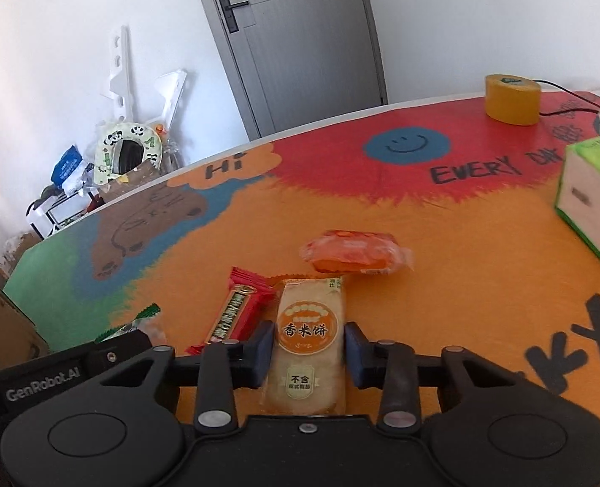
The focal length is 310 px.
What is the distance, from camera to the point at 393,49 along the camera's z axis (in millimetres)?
1347

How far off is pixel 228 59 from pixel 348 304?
1672 millimetres

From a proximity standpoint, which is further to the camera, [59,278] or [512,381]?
[59,278]

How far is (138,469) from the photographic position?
3.8 centimetres

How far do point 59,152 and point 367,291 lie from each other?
7.081 ft

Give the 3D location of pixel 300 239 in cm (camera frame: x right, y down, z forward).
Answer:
(0.0, -0.3, 23.8)

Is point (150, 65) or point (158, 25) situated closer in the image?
point (158, 25)

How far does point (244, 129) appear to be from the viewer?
5.641ft

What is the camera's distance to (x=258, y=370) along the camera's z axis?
10.0cm

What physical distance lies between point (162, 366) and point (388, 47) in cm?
177.0

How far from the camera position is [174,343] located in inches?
7.57

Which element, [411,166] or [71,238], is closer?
[411,166]

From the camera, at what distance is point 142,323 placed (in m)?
0.176

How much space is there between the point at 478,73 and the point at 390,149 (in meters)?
0.850

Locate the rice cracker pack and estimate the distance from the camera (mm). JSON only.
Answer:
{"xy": [310, 346], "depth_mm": 123}

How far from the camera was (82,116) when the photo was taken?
1431 millimetres

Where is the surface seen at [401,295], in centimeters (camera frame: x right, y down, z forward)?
(5.9, 3.0, 17.8)

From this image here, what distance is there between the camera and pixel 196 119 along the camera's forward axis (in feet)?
5.304
